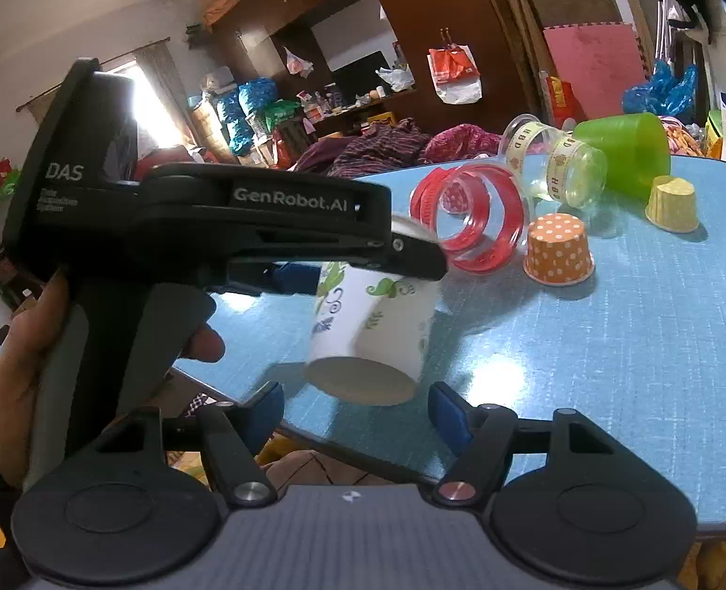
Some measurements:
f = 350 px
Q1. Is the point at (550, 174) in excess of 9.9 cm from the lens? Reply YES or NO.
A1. YES

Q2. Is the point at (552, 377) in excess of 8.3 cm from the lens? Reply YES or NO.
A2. YES

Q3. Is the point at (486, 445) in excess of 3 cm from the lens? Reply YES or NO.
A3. YES

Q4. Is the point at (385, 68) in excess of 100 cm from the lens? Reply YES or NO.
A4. YES

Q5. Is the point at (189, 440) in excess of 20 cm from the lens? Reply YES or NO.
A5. NO

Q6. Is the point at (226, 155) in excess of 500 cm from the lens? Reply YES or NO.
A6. NO

